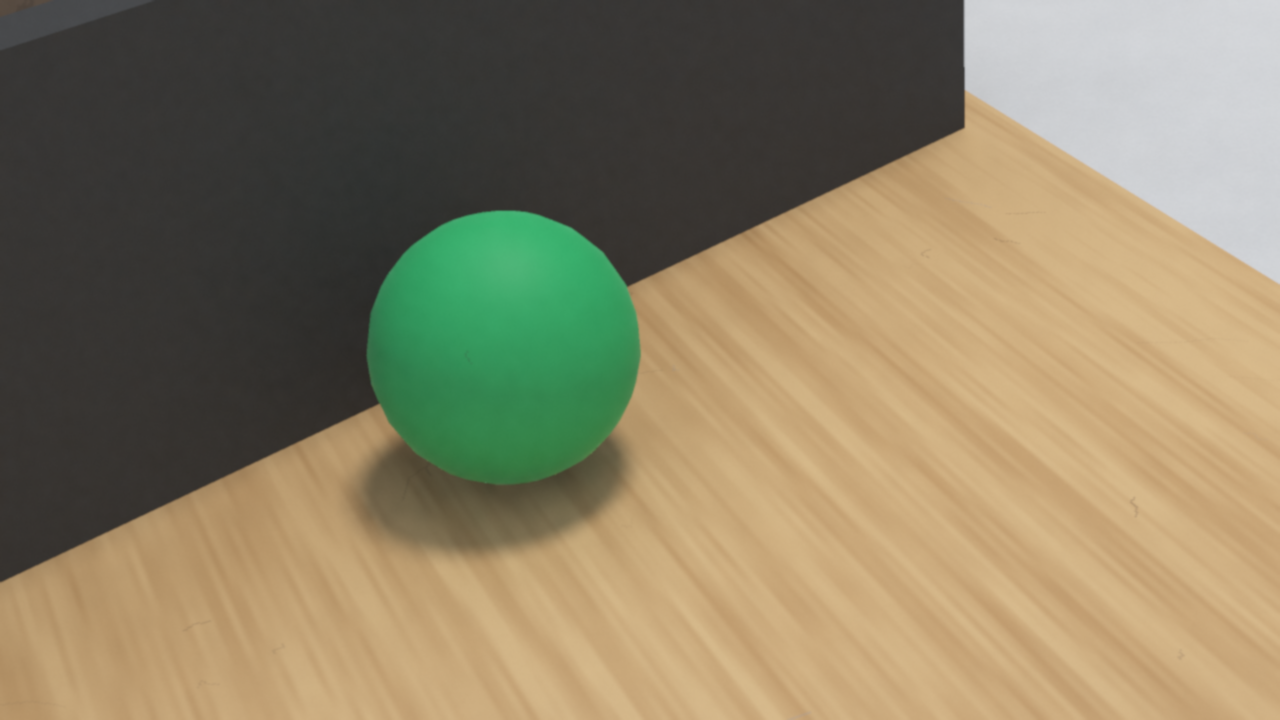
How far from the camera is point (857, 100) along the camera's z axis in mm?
389

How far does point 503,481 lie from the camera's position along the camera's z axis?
0.30 m

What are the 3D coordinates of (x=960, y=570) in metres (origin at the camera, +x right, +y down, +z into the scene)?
(0.043, 0.028, 0.286)

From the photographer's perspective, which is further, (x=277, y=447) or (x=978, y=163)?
(x=978, y=163)

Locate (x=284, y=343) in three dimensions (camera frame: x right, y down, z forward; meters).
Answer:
(-0.054, -0.003, 0.321)

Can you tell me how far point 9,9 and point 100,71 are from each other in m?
0.05

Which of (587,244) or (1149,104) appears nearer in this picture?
(587,244)

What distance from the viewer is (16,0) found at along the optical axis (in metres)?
0.33

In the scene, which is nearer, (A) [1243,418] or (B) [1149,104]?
(A) [1243,418]

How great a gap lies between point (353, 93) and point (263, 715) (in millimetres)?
96

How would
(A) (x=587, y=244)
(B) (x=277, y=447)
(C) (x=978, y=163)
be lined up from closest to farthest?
1. (A) (x=587, y=244)
2. (B) (x=277, y=447)
3. (C) (x=978, y=163)

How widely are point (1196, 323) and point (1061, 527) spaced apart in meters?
0.06

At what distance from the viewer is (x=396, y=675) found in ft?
0.90

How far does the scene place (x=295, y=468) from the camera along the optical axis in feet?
1.06

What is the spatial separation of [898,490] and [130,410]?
0.11m

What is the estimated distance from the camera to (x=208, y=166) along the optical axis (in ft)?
0.99

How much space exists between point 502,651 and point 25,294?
0.08 meters

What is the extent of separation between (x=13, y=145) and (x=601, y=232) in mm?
109

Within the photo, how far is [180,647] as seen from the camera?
0.935 ft

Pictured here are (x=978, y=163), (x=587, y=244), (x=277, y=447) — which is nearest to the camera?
(x=587, y=244)

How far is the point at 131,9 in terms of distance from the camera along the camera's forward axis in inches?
11.26

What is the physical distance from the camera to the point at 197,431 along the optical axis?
0.32 m

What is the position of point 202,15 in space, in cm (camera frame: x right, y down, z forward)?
(-6.1, -4.8, 29.3)
